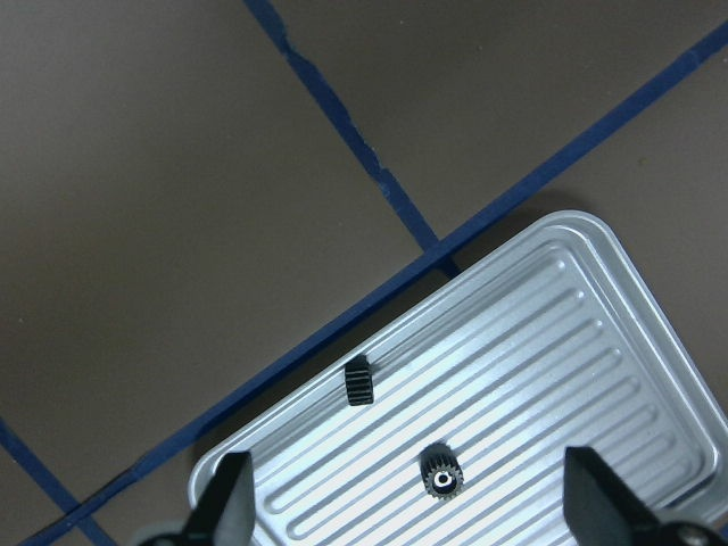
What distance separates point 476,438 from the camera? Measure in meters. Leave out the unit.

0.287

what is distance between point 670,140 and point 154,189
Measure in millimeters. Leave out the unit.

263

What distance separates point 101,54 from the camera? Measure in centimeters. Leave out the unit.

25.1

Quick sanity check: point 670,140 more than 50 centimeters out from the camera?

no

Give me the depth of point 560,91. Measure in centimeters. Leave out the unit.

26.3

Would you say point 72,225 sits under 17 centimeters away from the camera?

no

